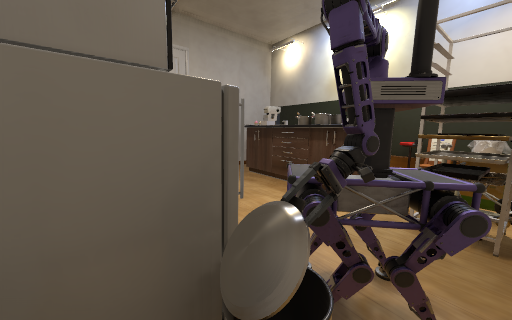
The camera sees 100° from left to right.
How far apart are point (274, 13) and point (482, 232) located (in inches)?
152.91

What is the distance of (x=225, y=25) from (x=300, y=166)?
3.923 m

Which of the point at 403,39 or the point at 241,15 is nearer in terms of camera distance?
the point at 403,39

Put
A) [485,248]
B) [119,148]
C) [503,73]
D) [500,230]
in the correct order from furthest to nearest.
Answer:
[503,73]
[485,248]
[500,230]
[119,148]

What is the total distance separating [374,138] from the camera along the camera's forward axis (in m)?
0.532

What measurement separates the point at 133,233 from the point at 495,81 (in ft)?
11.081

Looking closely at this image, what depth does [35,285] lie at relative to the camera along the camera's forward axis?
1.389 ft

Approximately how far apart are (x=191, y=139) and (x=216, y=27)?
163.45 inches

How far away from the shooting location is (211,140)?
0.617 metres

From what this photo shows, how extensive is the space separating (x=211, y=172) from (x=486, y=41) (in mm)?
3258

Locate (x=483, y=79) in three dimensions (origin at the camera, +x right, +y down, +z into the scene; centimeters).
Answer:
(239.9, -84.9, 228.9)

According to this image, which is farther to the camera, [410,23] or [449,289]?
[410,23]

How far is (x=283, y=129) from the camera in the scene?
3.034 metres

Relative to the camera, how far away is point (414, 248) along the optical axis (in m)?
0.701

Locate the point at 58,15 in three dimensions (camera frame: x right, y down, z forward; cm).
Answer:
(-39.9, -29.2, 43.9)

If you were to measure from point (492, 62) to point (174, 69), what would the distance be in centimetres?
398.0

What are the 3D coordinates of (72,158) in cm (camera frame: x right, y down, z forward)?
(-36.8, -0.3, 43.5)

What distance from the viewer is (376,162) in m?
0.817

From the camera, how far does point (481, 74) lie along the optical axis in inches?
90.46

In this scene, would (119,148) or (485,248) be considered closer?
(119,148)

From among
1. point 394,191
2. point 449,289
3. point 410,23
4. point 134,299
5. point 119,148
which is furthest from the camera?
point 410,23

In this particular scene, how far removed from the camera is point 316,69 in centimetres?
390.5

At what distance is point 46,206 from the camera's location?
0.420 m
